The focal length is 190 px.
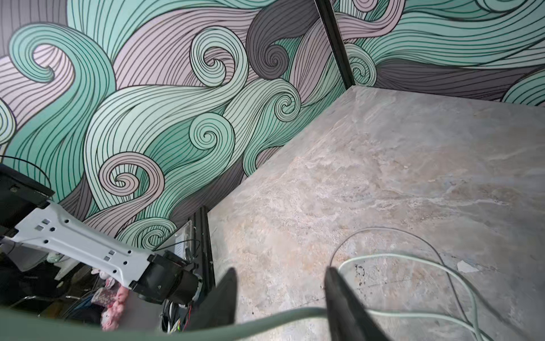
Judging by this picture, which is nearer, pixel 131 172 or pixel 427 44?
pixel 427 44

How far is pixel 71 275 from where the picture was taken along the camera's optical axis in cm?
105.8

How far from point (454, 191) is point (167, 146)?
2.424ft

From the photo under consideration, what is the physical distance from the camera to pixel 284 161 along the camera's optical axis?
654 mm

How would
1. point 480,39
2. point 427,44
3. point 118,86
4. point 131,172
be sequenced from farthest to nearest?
point 131,172 > point 118,86 > point 427,44 > point 480,39

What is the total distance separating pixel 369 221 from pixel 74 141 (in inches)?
30.64

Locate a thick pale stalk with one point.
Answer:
[294,313]

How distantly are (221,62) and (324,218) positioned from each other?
0.524 meters

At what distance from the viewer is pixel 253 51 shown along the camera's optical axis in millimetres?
614

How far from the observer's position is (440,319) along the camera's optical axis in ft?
0.798

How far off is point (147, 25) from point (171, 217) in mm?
574

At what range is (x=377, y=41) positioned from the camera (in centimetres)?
56.8

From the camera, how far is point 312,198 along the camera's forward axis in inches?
19.10

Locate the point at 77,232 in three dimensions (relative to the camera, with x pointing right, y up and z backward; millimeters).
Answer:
(-355, -106, -335)

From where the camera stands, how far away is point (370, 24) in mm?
553

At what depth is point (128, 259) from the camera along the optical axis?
37.2 centimetres

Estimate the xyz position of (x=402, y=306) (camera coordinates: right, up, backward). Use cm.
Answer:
(17.2, -18.3, -27.0)

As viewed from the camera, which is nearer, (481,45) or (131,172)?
(481,45)
